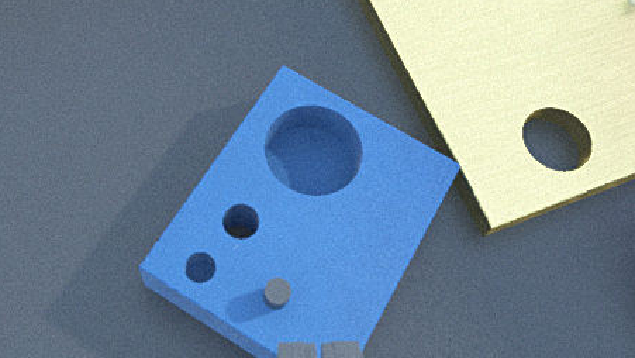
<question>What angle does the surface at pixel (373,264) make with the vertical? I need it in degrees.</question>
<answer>90°</answer>
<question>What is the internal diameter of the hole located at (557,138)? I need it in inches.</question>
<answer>1.2 in</answer>
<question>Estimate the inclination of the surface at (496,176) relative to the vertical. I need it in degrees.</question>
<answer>90°</answer>
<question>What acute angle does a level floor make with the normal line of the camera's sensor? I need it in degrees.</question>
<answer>66°</answer>
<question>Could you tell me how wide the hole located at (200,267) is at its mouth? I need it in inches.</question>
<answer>0.5 in</answer>
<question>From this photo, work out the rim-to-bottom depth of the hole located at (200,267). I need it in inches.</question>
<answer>0.4 in</answer>
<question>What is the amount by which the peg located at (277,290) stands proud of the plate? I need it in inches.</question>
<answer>0.4 in</answer>
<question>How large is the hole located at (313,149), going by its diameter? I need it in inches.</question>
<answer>1.6 in</answer>
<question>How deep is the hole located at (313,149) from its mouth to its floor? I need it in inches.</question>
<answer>0.8 in</answer>
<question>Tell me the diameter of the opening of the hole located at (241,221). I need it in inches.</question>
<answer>0.6 in</answer>
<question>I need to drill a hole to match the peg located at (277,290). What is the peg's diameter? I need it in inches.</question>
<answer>0.4 in</answer>
